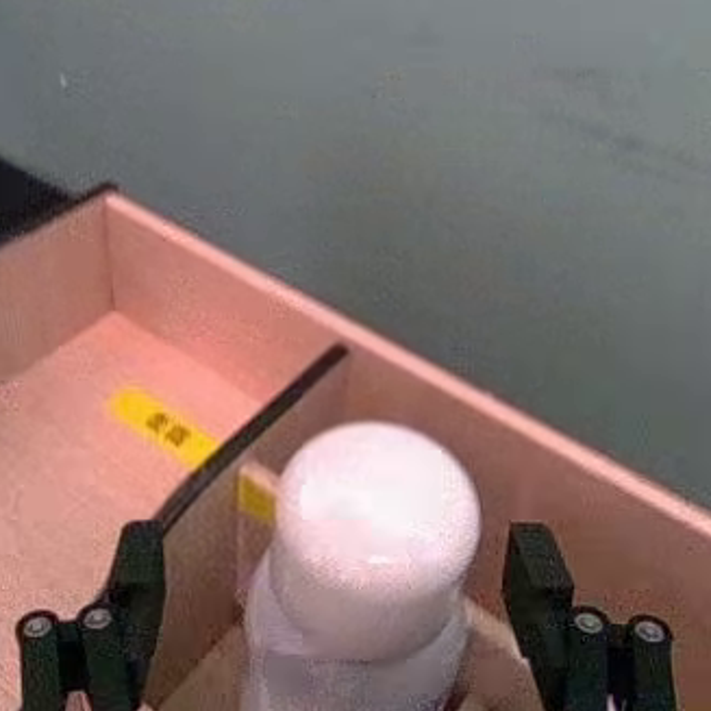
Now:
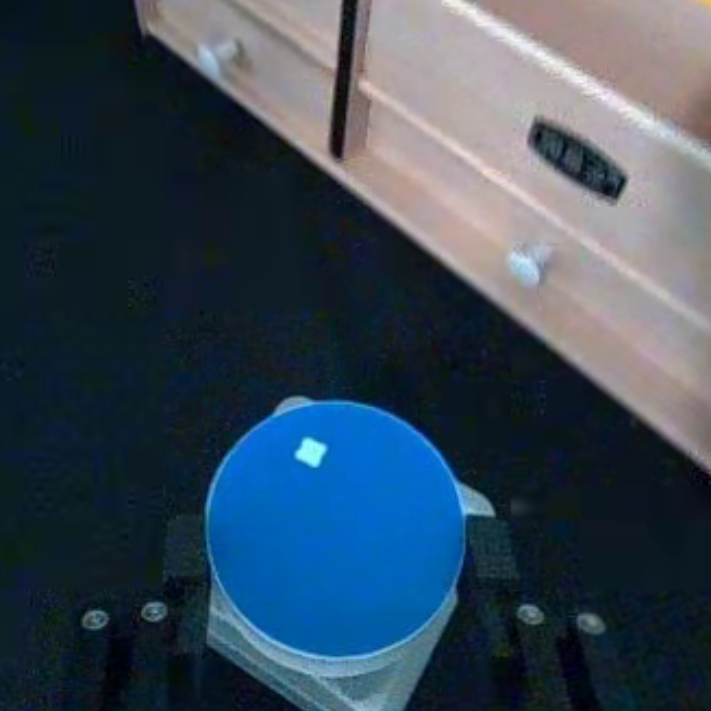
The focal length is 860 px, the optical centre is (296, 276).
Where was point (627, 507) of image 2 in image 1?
out of view
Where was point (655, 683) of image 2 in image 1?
out of view
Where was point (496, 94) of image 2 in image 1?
out of view
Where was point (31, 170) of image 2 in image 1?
out of view
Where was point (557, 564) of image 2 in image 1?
out of view
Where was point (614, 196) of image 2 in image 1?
out of view
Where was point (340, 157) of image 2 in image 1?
out of view
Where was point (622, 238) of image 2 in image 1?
out of view
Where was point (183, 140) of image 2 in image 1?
out of view
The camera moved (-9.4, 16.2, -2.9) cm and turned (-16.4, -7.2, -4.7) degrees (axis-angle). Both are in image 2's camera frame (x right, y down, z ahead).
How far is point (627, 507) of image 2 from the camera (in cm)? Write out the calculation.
Same point in image 1: out of view, so can't triangulate
Estimated depth ≈ 24.7 cm
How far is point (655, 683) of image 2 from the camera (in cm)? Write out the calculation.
Same point in image 1: out of view, so can't triangulate
Estimated depth ≈ 22.1 cm
